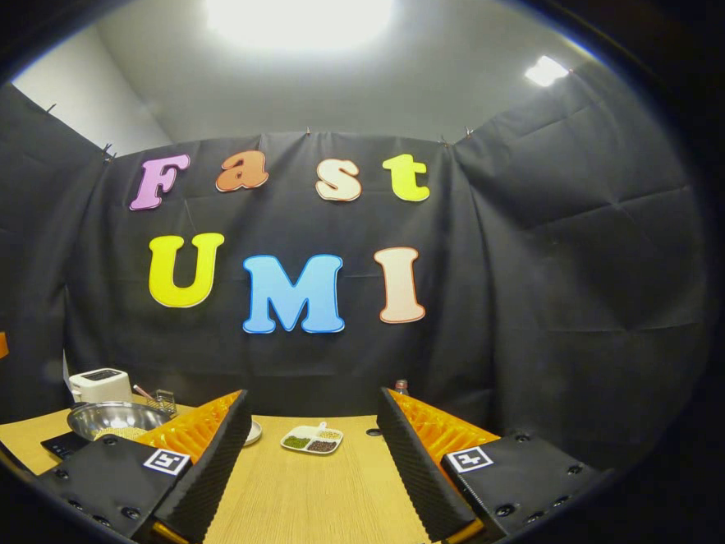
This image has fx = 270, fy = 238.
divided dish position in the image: (x=313, y=439)
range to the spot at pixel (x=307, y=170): 1.035 m
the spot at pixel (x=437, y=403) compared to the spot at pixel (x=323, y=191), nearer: the spot at pixel (x=437, y=403)
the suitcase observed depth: no suitcase visible
